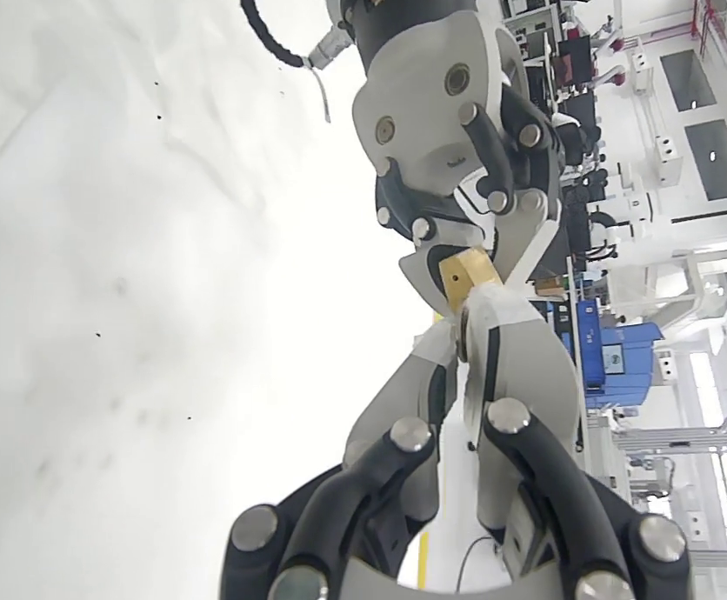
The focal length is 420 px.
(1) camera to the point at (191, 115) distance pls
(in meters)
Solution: 0.314 meters or so.
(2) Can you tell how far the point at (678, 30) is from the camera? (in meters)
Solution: 5.727 meters.
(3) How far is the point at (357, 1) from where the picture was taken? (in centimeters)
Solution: Around 18.8 centimeters.
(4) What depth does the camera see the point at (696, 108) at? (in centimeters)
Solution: About 538.8 centimeters from the camera.
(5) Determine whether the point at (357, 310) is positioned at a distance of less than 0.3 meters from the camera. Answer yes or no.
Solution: no
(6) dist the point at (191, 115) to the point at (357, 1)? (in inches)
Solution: Straight line: 6.8 inches.
